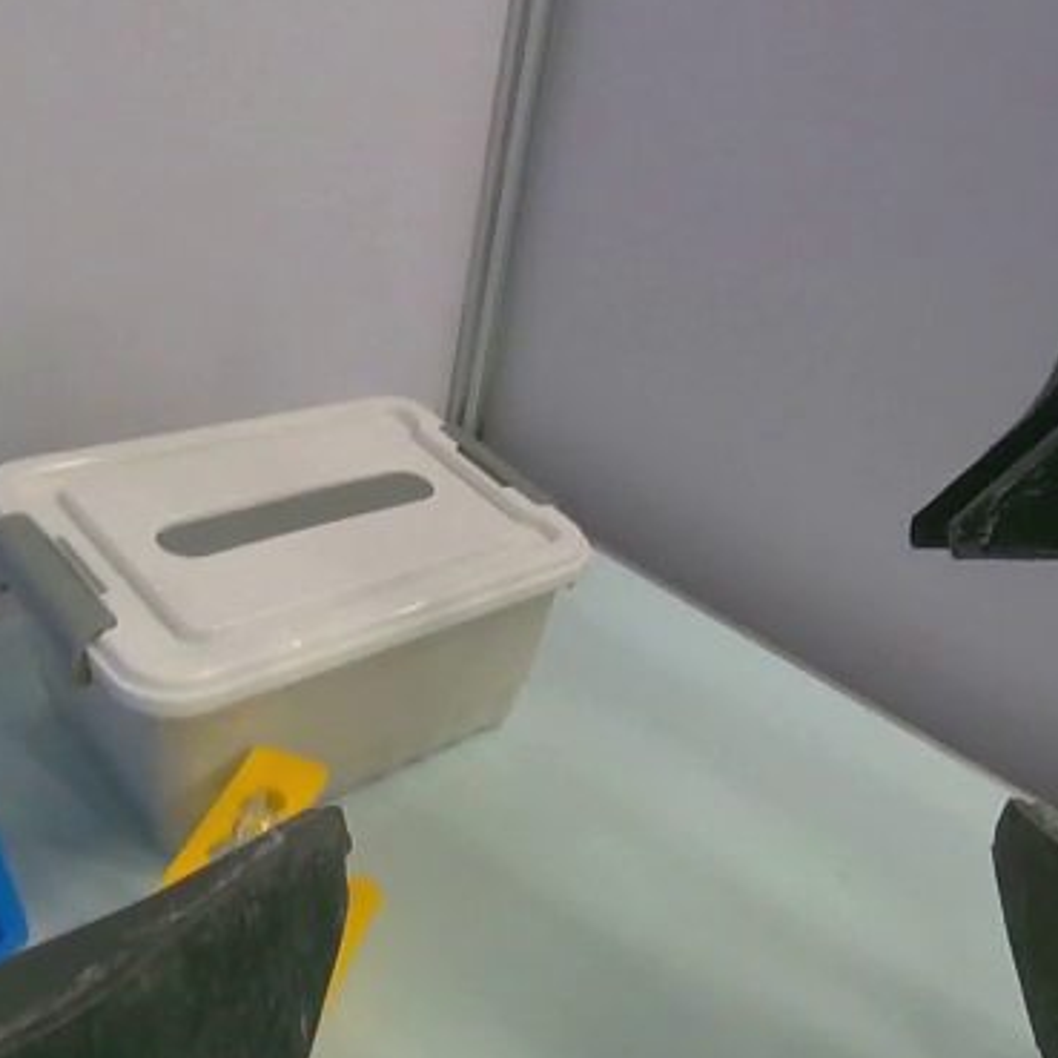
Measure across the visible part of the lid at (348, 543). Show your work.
Physical size: about 29.1 cm
Opposite edges: (26, 601), (551, 507)
Apparent size = sqrt((551 - 26)^2 + (601 - 507)^2) = 533 px
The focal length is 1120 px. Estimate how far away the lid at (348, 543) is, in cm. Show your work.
Distance from the camera = focal length * physical size / apparent size = 1120 * 29.1 / 533 = 61.1 cm
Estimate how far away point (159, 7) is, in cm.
61.5
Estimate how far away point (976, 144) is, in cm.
73.4
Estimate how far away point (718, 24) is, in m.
0.784
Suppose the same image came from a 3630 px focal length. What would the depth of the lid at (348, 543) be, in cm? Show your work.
Distance from the camera = focal length * physical size / apparent size = 3630 * 29.1 / 533 = 198.2 cm
